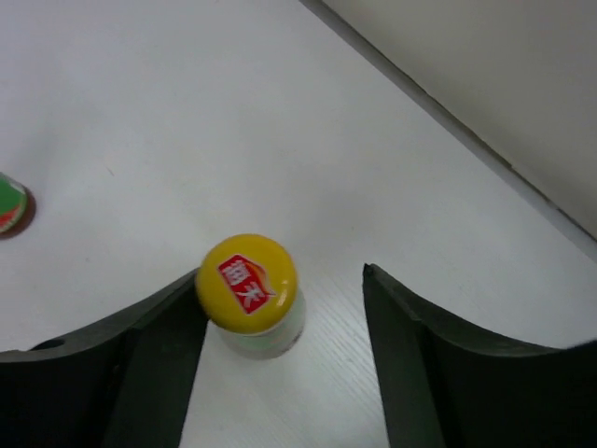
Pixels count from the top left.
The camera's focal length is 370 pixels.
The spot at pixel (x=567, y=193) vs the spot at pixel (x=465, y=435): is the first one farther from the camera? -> Yes
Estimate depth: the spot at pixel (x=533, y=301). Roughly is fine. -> 31 centimetres
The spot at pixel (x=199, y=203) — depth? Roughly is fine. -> 32 centimetres
